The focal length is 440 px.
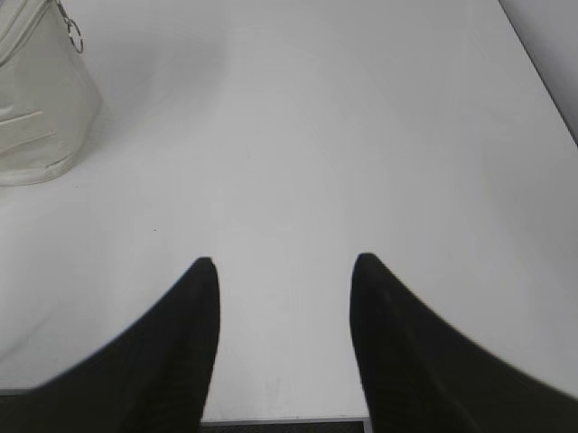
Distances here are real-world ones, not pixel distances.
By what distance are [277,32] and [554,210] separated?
323mm

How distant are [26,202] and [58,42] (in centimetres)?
13.3

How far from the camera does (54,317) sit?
0.313 m

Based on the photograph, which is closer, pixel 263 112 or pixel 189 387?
pixel 189 387

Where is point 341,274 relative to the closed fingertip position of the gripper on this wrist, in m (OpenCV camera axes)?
(0.038, 0.029, 0.201)

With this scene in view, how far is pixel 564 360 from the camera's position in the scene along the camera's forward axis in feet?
0.931

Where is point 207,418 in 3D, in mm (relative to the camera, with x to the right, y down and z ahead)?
(-51, 133, 273)

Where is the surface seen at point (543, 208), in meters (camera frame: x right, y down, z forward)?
(0.196, 0.007, 0.347)

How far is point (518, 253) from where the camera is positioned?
326 millimetres

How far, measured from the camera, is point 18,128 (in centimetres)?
34.1

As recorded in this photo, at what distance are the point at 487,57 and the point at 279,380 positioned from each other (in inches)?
14.49

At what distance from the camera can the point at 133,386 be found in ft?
0.216

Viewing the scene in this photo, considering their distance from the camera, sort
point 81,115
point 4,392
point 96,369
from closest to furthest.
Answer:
point 96,369, point 4,392, point 81,115

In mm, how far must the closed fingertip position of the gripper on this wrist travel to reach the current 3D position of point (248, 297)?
201

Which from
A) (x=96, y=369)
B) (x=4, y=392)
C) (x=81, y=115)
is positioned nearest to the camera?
(x=96, y=369)

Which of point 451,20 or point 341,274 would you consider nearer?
point 341,274

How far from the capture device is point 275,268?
1.074 ft

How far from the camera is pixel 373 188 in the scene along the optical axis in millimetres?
364

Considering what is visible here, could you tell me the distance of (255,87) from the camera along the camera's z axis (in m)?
0.439

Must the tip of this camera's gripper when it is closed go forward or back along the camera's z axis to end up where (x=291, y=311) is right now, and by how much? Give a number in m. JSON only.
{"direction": "forward", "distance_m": 0.187}

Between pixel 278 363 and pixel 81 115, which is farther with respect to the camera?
pixel 81 115

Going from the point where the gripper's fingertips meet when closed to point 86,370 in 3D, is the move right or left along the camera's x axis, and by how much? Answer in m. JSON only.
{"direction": "left", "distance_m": 0.031}

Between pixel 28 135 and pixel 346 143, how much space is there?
0.848 feet

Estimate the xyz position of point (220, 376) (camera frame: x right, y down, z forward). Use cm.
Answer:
(-4.5, 11.3, 28.6)

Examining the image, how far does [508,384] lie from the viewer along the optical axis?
2.53 inches

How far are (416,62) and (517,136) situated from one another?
12.5cm

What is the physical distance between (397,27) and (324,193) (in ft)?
0.766
